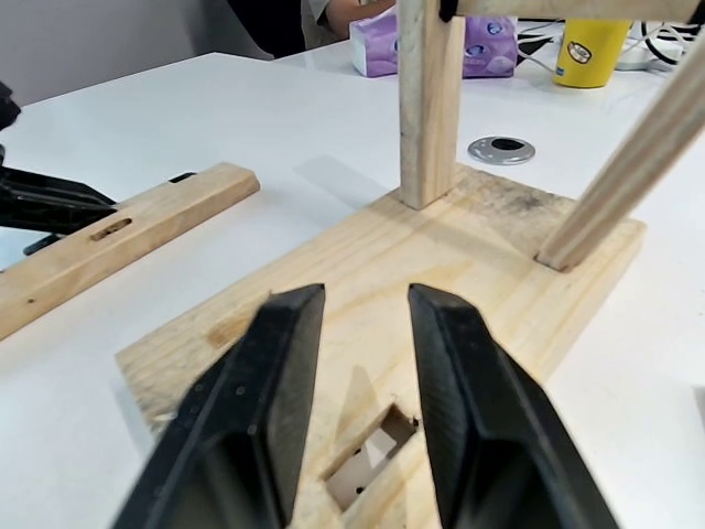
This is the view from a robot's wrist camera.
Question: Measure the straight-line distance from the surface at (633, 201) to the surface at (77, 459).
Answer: Roughly 25.0 centimeters

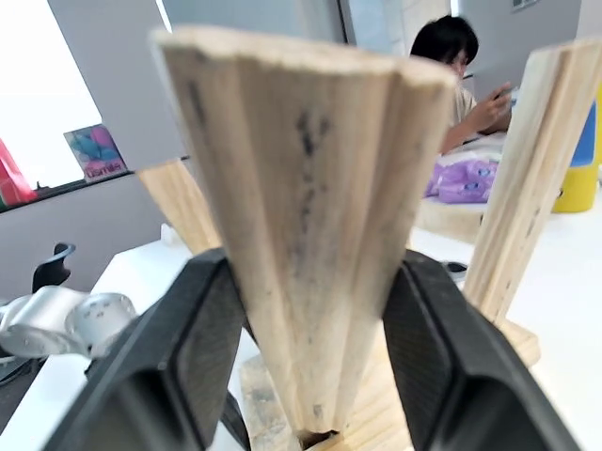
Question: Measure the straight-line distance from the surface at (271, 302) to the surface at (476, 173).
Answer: Roughly 60.7 centimeters

